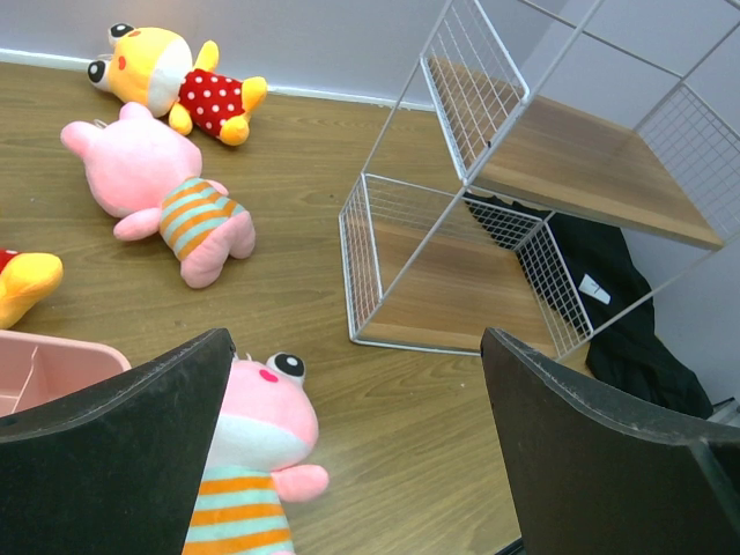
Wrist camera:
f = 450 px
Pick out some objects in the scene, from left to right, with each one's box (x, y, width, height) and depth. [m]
pink plastic bin: [0, 331, 131, 85], 0.310 m
yellow plush toy: [0, 250, 62, 80], 0.343 m
pink plush toy: [61, 103, 195, 185], 0.438 m
yellow plush toy: [88, 23, 179, 123], 0.540 m
pink plush toy: [183, 353, 145, 202], 0.328 m
white wire shelf rack: [340, 175, 253, 182], 0.618 m
black cloth: [466, 193, 247, 226], 0.652 m
white wire shelf rack: [638, 82, 102, 161], 0.715 m

